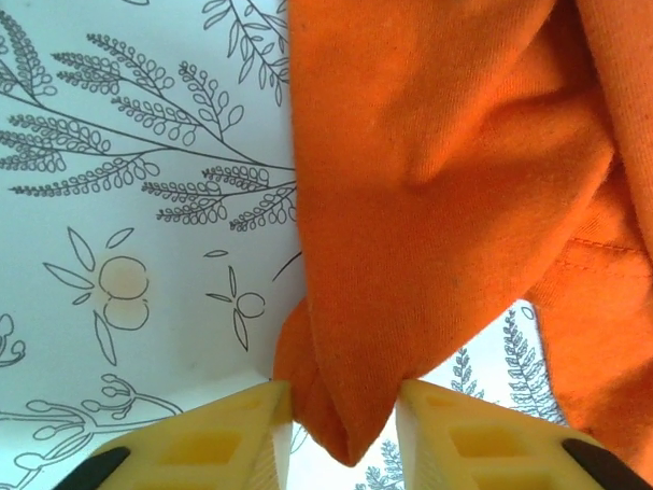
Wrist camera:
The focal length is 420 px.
What's the camera's distance to point (509, 41), in cm?
Answer: 9 cm
Say the depth of point (604, 40). Give it in cm.
Answer: 8 cm
Need depth of point (72, 165) from the camera. Give it in cm.
Answer: 9 cm
Tell me the distance from the viewpoint to point (56, 382). Give it in cm.
Answer: 10 cm
From where this photo was taken, how far away is point (60, 220), in cm?
Answer: 9 cm
What depth does the camera see point (58, 382) at, in cm?
Answer: 10 cm
Point (56, 382) from point (2, 114), distance, in cm?
Answer: 6 cm
